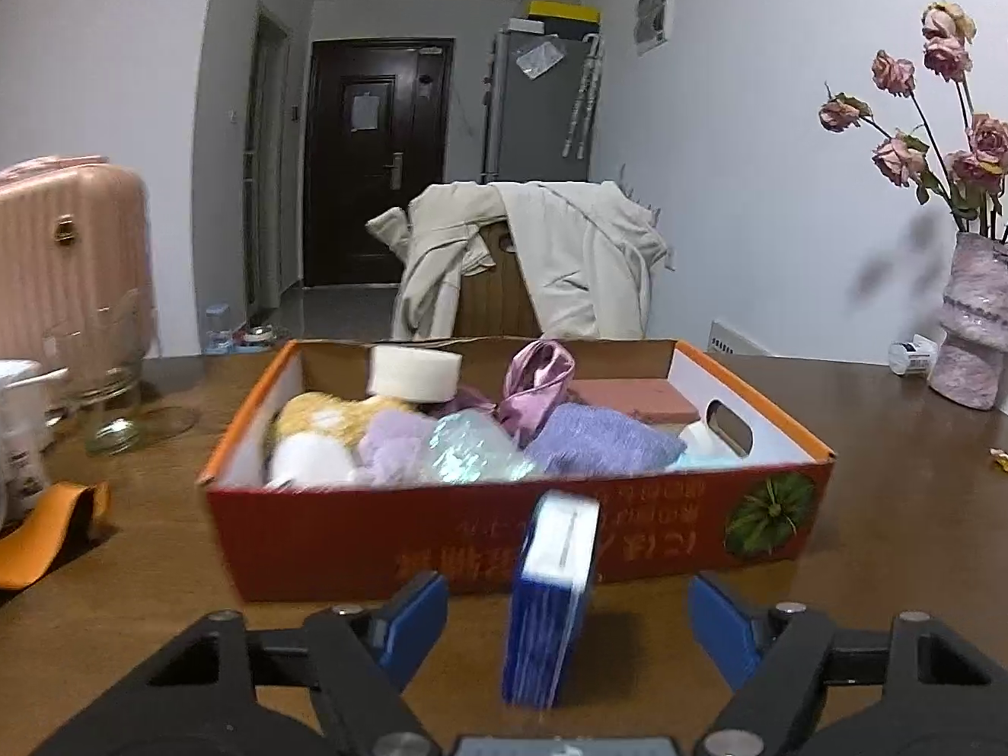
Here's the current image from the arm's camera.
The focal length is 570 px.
Planning a pinch grasp on the upright blue pack @ 549,604: how wide is it? I need it in inches.

1.0

From where this photo was taken, how far away is the upright blue pack @ 549,604? I need it in inches.

7.5

